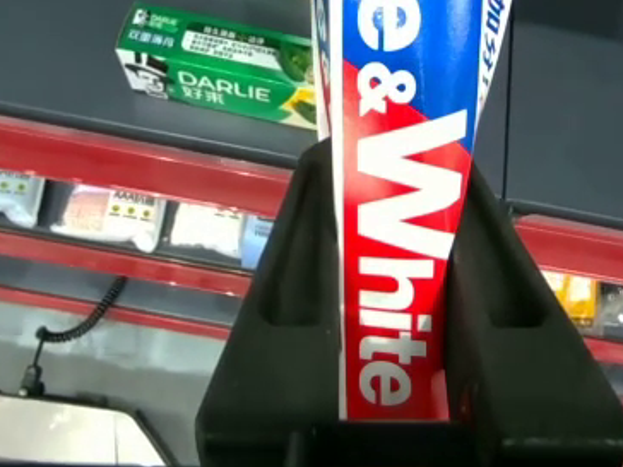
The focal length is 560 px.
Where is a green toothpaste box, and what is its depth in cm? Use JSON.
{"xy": [213, 64], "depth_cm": 30.1}
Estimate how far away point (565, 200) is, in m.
0.35
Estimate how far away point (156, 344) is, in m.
1.16
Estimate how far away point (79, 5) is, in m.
0.36
